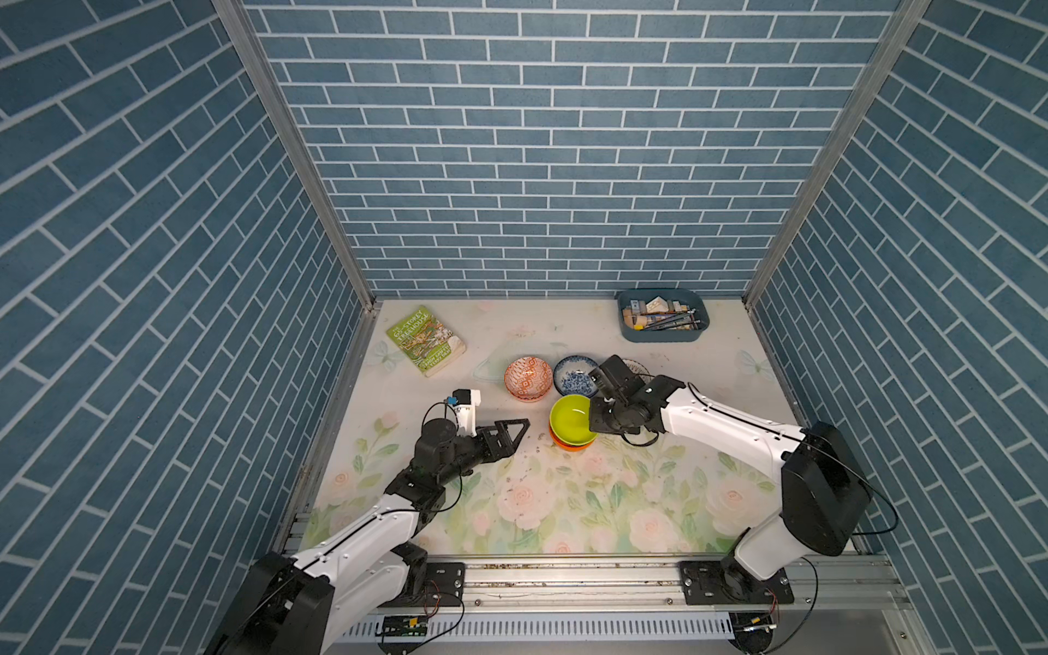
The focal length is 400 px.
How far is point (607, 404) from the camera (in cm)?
78.1
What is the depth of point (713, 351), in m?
1.113
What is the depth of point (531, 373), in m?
1.011
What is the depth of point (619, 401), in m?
0.717
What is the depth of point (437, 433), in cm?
65.3
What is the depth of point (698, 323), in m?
1.144
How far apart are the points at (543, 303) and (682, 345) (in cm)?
42.3
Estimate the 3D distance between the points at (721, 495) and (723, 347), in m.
0.422
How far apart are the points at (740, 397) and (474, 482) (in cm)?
68.9
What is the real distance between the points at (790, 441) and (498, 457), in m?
0.462
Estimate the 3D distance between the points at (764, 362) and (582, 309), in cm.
52.4
